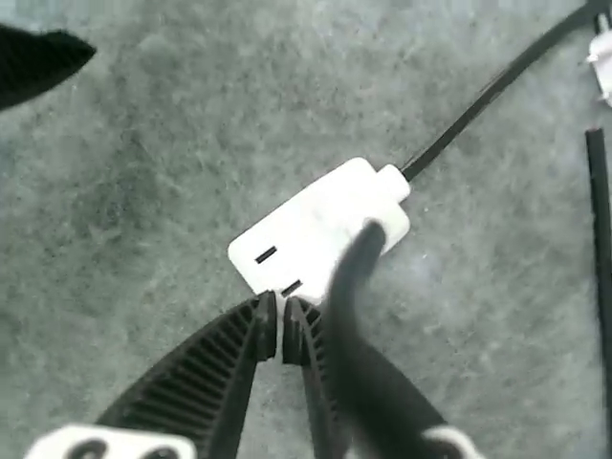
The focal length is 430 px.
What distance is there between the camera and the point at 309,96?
15.6 centimetres

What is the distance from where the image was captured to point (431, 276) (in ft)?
0.510

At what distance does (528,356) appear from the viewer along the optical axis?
0.155 metres

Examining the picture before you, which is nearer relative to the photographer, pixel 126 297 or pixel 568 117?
pixel 126 297

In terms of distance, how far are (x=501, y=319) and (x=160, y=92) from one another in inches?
5.66

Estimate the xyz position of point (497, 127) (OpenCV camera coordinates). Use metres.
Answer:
(0.072, -0.036, 0.161)

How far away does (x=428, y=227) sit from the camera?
0.516 ft

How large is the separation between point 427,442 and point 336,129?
109mm

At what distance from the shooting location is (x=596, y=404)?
156mm

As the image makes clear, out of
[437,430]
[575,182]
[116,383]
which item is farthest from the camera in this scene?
[575,182]

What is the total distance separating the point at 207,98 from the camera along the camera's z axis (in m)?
0.151

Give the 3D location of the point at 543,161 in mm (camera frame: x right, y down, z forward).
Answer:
(90, -24, 162)

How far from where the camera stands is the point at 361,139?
0.516ft

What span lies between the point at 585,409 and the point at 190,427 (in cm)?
14.7

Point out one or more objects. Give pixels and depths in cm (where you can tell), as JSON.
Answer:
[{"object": "thick black cable", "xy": [356, 277]}, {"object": "white outlet socket", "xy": [320, 225], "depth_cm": 14.5}]

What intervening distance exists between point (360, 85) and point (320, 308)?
8.4cm

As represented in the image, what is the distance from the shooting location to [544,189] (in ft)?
0.529

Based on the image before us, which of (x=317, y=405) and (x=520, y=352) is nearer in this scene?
(x=317, y=405)
